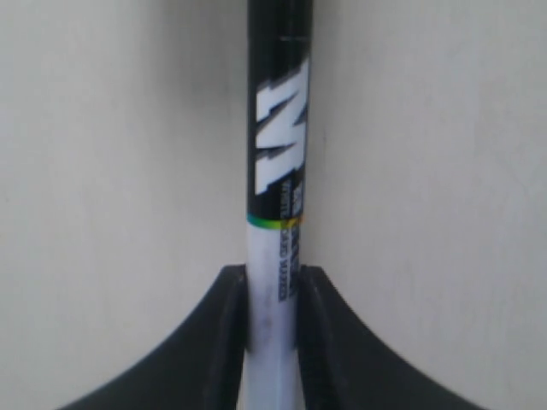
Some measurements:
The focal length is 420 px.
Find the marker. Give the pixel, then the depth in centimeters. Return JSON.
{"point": [278, 163], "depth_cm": 9}

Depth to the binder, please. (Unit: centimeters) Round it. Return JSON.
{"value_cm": null}

